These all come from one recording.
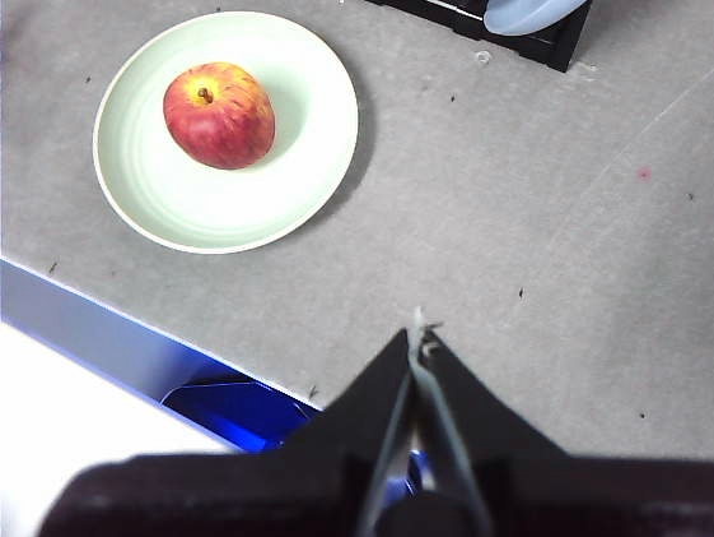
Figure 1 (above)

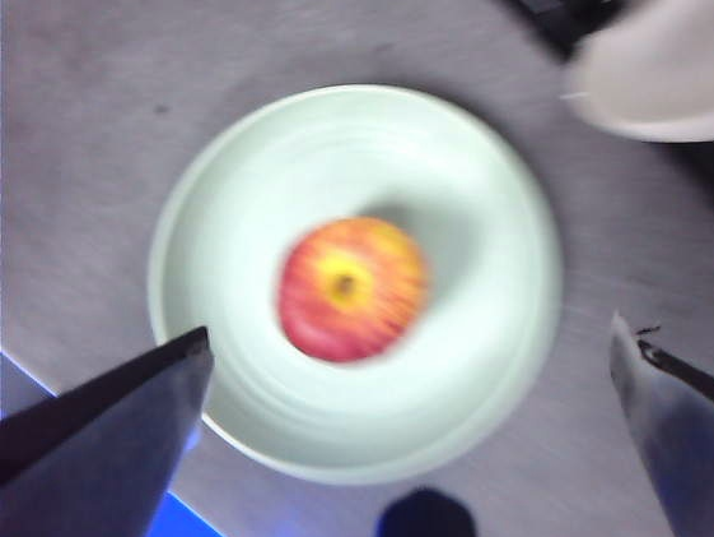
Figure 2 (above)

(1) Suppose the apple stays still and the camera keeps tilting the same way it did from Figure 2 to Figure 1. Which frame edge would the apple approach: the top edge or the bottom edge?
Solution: the top edge
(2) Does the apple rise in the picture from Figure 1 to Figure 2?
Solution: no
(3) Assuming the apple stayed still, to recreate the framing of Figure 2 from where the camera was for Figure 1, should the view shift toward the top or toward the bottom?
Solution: toward the top
